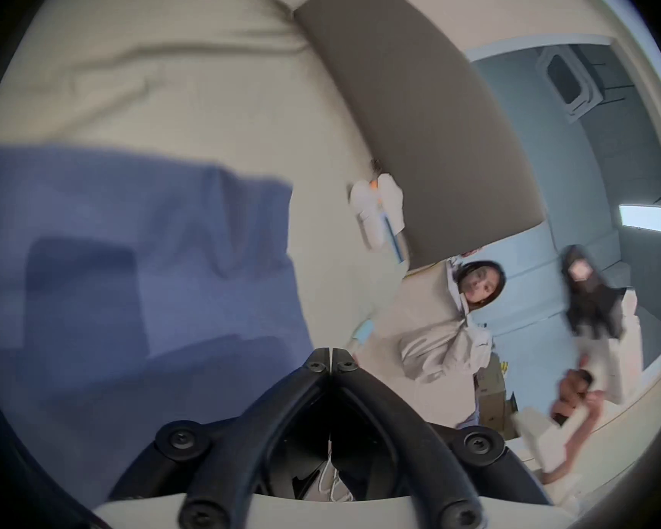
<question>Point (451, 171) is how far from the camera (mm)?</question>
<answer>Approx. 566 mm</answer>
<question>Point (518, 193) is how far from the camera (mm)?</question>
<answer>Approx. 477 mm</answer>
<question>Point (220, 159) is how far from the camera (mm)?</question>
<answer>Approx. 163 mm</answer>
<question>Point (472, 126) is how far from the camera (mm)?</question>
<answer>Approx. 486 mm</answer>
